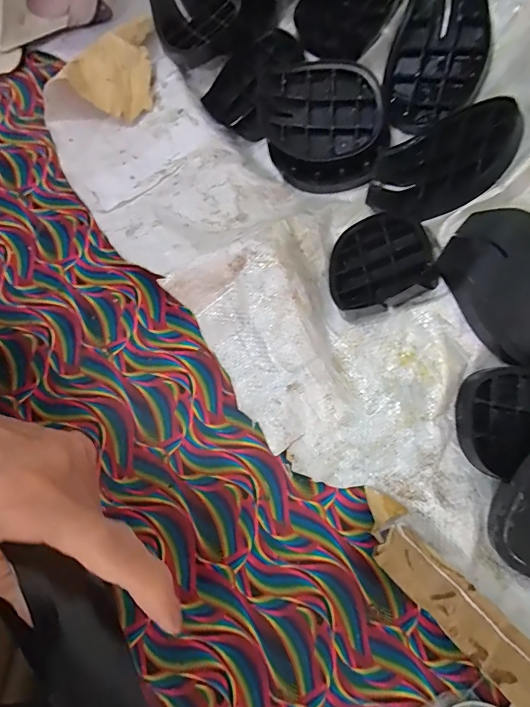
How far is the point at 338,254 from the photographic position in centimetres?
39.1

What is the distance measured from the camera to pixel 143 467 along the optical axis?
307 millimetres

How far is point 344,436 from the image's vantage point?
0.324m

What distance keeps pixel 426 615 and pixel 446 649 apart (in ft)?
0.081

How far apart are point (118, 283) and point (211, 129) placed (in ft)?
0.639

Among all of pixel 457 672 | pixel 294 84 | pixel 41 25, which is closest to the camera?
pixel 457 672

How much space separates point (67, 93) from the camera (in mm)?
426

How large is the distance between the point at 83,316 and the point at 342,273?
23.7 cm

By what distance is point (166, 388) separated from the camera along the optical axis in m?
0.336

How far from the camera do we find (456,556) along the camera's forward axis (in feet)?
0.932

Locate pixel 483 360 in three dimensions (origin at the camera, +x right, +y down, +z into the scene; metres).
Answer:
(0.172, 0.007, 0.315)

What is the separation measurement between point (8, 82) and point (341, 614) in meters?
0.633

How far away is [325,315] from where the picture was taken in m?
0.368

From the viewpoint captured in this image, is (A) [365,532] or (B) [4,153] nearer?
(A) [365,532]

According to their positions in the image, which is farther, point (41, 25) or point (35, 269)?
point (41, 25)

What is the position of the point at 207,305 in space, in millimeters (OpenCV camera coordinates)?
(-51, -41, 363)

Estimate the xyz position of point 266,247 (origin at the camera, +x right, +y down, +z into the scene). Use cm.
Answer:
(0.1, -9.0, 35.4)

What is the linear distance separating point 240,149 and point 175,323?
20.9 centimetres

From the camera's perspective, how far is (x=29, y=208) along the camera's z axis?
0.407 metres

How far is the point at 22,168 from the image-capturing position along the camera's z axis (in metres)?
0.424

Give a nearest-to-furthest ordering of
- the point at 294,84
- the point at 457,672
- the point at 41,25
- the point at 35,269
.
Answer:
the point at 457,672, the point at 35,269, the point at 294,84, the point at 41,25

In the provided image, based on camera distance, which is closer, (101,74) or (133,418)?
(133,418)

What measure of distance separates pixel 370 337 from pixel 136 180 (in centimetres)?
28.3
